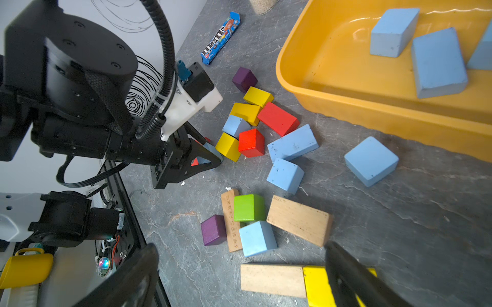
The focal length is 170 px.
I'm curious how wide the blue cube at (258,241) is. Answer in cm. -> 3.8 cm
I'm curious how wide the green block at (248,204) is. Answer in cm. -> 4.0 cm
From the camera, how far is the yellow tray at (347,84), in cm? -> 21.8 cm
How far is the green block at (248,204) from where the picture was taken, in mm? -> 212 mm
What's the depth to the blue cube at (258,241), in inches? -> 7.5 in
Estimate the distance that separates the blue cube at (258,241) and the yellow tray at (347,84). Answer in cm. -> 20.9 cm
